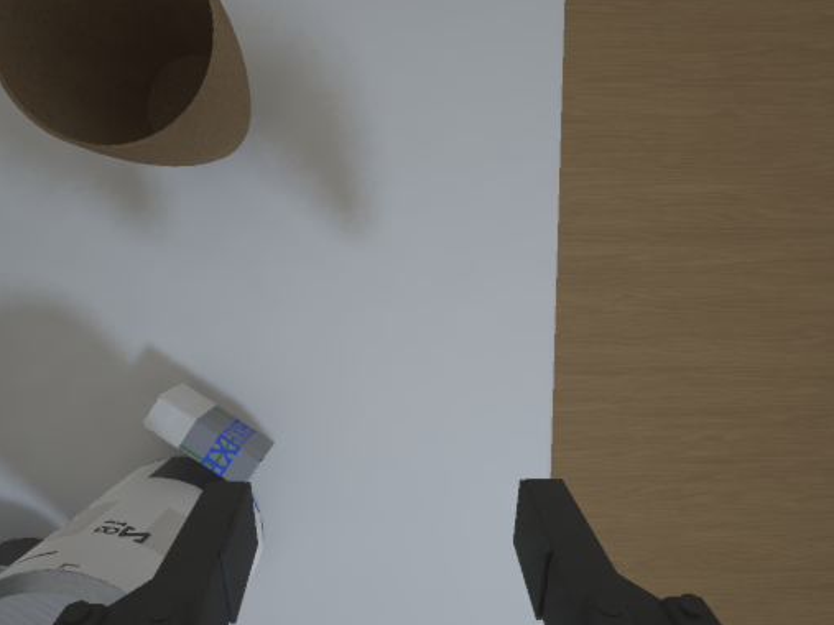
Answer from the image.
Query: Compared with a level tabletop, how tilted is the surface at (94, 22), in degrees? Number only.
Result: 82
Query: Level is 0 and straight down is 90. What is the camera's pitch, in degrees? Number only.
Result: 85
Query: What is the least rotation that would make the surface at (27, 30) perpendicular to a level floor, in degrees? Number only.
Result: 3
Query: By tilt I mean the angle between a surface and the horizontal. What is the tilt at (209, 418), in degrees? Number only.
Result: 89
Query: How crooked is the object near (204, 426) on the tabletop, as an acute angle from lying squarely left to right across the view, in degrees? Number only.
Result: 35
